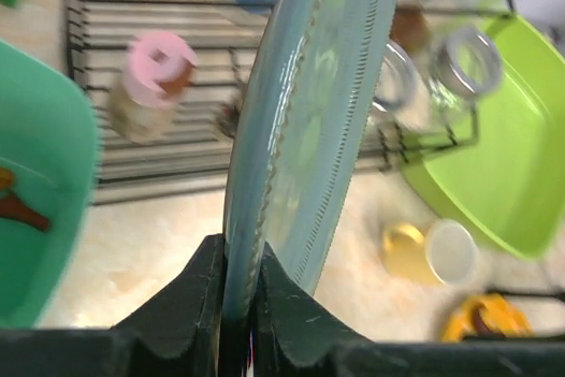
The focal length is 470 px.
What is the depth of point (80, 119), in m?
0.314
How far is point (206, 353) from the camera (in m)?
0.076
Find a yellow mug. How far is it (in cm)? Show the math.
Location: (429, 256)
Opposite edges: (429, 228), (429, 284)
Size in the image = 284 - 228 = 56 px
Physical size ≈ 7.1 cm
Distance from the camera = focal length × physical size / size in the image = 470 × 7.1 / 56 = 59.6 cm
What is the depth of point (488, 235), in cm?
63.4
